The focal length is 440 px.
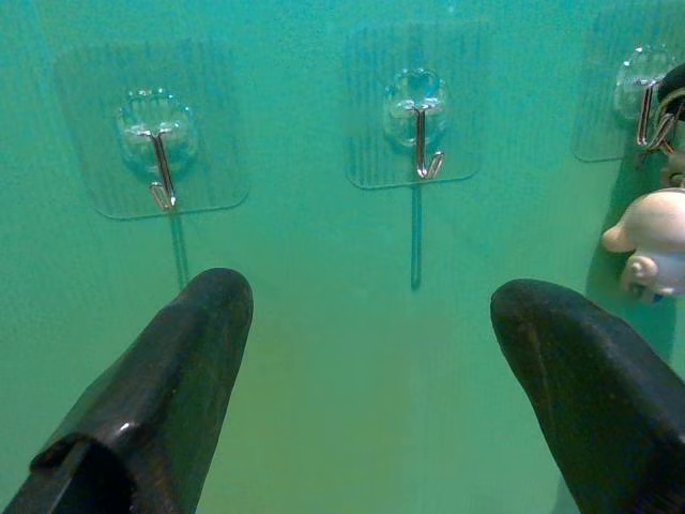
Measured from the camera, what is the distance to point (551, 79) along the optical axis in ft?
0.51

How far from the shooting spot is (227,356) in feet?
0.26

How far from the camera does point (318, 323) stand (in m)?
0.18

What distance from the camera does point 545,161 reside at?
0.550 feet

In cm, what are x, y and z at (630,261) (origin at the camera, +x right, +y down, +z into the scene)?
(11.5, 0.1, 17.5)

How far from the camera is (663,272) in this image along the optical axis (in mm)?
166

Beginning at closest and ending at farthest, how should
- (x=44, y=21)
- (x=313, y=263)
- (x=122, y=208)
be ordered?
(x=44, y=21)
(x=122, y=208)
(x=313, y=263)

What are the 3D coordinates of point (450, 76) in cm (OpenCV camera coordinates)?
(3.6, -6.3, 14.9)

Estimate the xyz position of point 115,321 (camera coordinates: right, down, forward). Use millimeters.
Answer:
(-86, 23, 162)

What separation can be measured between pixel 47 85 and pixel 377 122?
0.10m

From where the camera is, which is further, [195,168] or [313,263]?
[313,263]

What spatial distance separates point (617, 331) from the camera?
0.227 ft

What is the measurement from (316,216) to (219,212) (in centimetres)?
3.4

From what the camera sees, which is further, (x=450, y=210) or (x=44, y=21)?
(x=450, y=210)

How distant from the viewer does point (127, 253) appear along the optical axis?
6.01 inches

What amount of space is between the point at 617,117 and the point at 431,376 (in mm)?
131

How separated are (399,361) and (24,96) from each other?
167 mm

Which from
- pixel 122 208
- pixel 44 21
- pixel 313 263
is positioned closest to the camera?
pixel 44 21

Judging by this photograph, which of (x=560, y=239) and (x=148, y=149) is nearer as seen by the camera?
(x=148, y=149)

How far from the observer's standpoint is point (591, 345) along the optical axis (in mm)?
68

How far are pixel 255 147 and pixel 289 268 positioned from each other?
0.154 feet

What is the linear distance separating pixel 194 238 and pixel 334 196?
0.05 meters

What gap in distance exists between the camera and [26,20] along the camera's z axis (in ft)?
0.40
